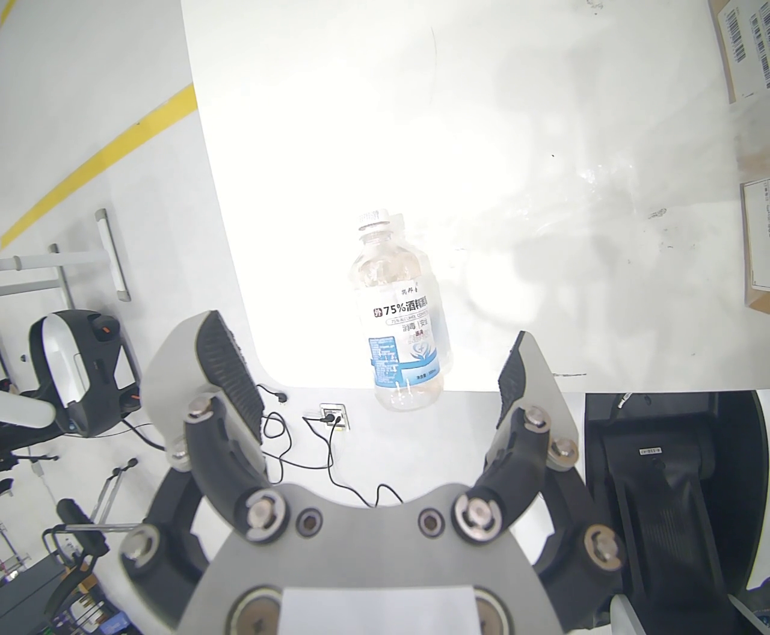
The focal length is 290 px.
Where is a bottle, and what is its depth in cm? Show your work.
Pixel: (386, 276)
Edge pixels: (372, 211), (415, 409)
Apparent span = sqrt((415 - 372)^2 + (409 - 211)^2) = 203 px
Real span ≈ 17.7 cm
Distance = focal length * real span / apparent span = 290 * 17.7 / 203 = 25.3 cm
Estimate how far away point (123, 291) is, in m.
1.485
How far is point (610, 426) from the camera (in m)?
0.595
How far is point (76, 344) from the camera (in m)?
1.369
